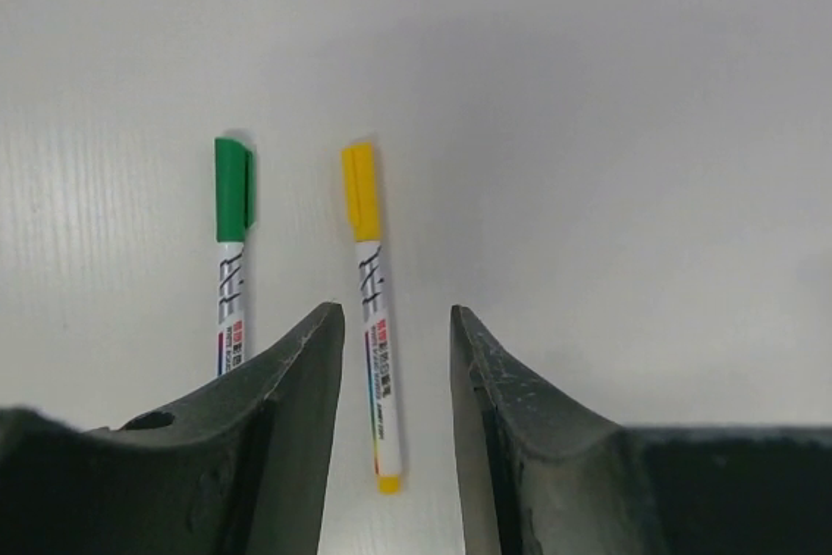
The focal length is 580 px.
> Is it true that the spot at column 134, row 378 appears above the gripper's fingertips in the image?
no
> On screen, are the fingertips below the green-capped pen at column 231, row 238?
yes
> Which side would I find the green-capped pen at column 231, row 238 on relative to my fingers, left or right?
left
